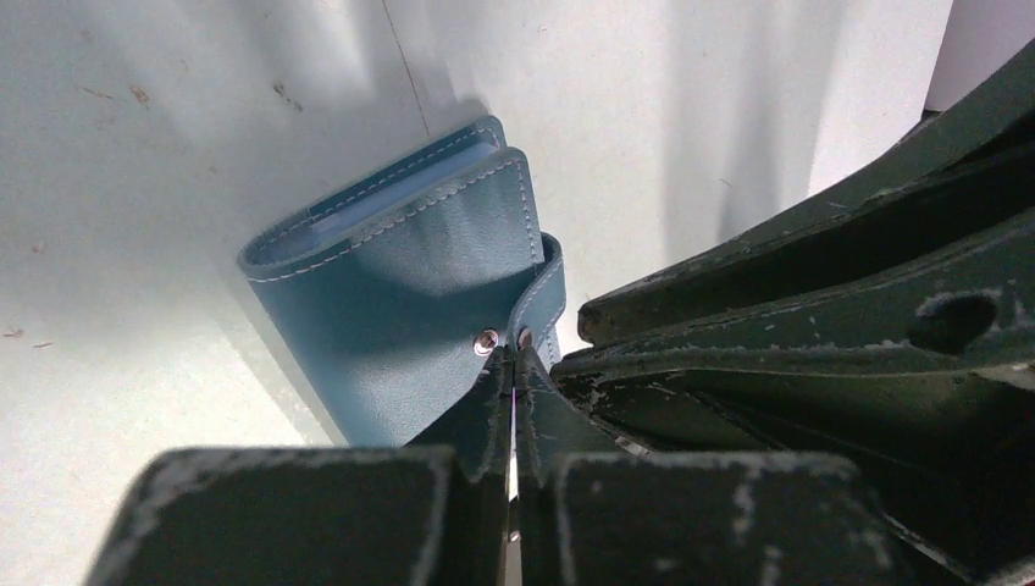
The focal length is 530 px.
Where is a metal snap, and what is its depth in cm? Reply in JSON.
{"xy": [486, 341], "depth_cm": 15.0}
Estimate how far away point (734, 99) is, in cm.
23.0
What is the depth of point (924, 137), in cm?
9.1
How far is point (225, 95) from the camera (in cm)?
10.5
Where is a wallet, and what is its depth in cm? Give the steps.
Location: (404, 275)
Edges: (294, 357), (537, 227)
Size in the image = √((537 - 294)² + (357 - 227)²) = 276 px
Actual size ≈ 7.1 cm
Distance from the camera = focal length × actual size / size in the image = 530 × 7.1 / 276 = 13.6 cm
